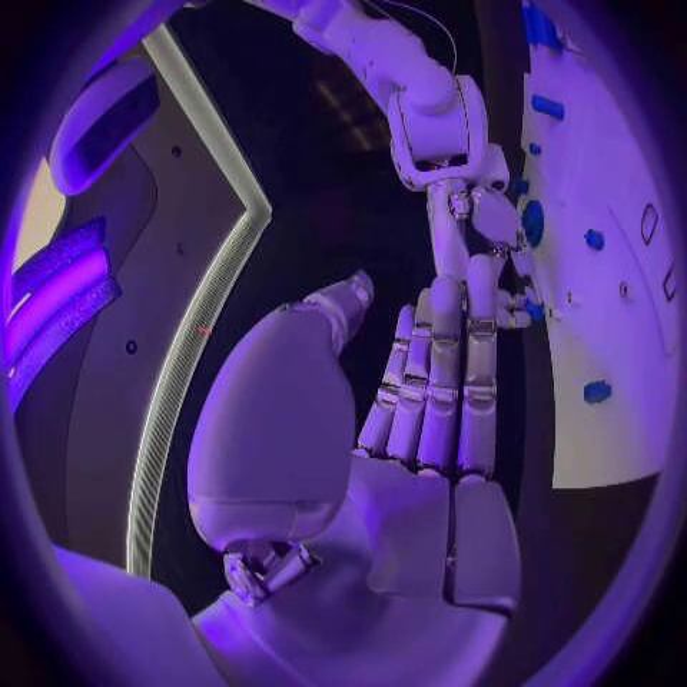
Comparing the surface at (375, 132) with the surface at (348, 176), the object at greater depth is the surface at (348, 176).
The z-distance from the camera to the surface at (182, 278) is 107 cm.
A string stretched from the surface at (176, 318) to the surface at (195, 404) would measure 53 cm.
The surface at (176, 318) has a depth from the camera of 108 cm.
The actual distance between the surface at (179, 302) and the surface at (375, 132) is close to 171 cm.
